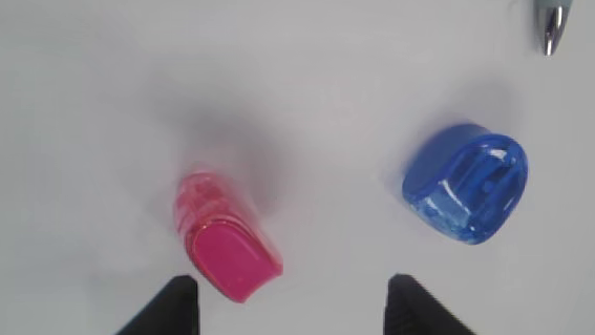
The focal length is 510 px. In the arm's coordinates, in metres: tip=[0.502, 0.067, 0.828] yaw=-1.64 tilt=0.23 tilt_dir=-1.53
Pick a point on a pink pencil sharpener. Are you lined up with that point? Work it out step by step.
Pink pencil sharpener: at (228, 247)
Where the gripper would land: (268, 250)
Offset right in the picture ≈ -0.012 m
Offset up in the picture ≈ 0.003 m
Picture right, in the arm's axes = (cos(yaw), sin(yaw)) = (cos(-1.64), sin(-1.64)) = (-0.069, -0.998)
Picture up, in the arm's axes = (-sin(yaw), cos(yaw)) = (0.998, -0.069)
Move = offset right × picture right + offset up × picture up = -0.012 × (-0.069, -0.998) + 0.003 × (0.998, -0.069) = (0.004, 0.012) m
New position = tip + move = (0.502, 0.067) + (0.004, 0.012) = (0.506, 0.079) m
Distance to move = √(0.004² + 0.012²) = 0.013 m
Lined up (within 0.02 m)? 0.013 < 0.02, so yes
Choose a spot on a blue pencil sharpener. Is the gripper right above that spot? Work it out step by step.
Blue pencil sharpener: at (464, 184)
Where the gripper would land: (268, 250)
Offset right in the picture ≈ 0.072 m
Offset up in the picture ≈ 0.008 m
Picture right, in the arm's axes = (cos(yaw), sin(yaw)) = (cos(-1.64), sin(-1.64)) = (-0.069, -0.998)
Picture up, in the arm's axes = (-sin(yaw), cos(yaw)) = (0.998, -0.069)
Move = offset right × picture right + offset up × picture up = 0.072 × (-0.069, -0.998) + 0.008 × (0.998, -0.069) = (0.003, -0.072) m
New position = tip + move = (0.502, 0.067) + (0.003, -0.072) = (0.505, -0.005) m
Distance to move = √(0.003² + (-0.072)²) = 0.072 m
Lined up (within 0.02 m)? 0.072 ≥ 0.02, so no
